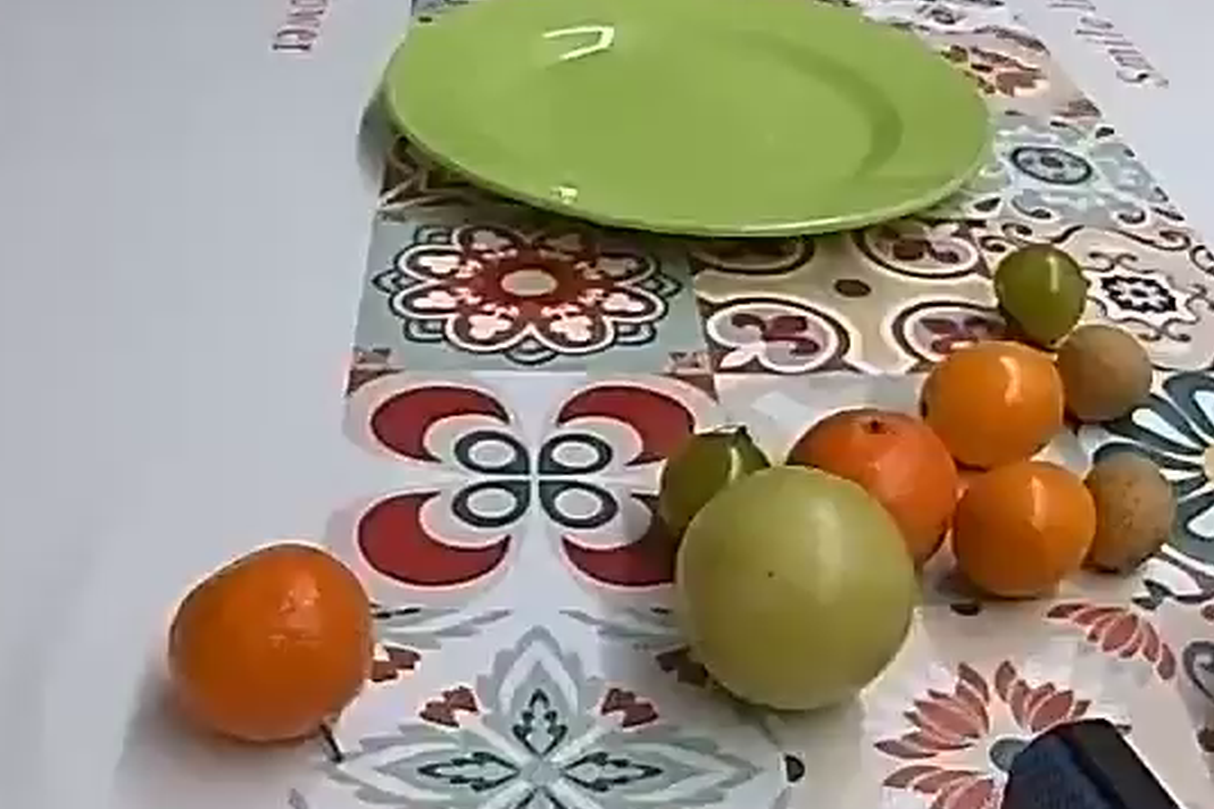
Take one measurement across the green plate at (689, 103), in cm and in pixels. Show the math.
Physical span ≈ 22.0 cm
Edges: (384, 81), (991, 128)
Span in pixels = sqrt((991 - 384)^2 + (128 - 81)^2) = 609 px
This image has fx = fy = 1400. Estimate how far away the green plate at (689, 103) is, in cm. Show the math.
Depth = focal length * physical span / span in pixels = 1400 * 22.0 / 609 = 50.6 cm
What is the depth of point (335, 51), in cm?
57.9
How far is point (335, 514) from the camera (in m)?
0.335
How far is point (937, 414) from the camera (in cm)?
33.6
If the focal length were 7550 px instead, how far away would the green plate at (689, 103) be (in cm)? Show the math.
Depth = focal length * physical span / span in pixels = 7550 * 22.0 / 609 = 272.7 cm
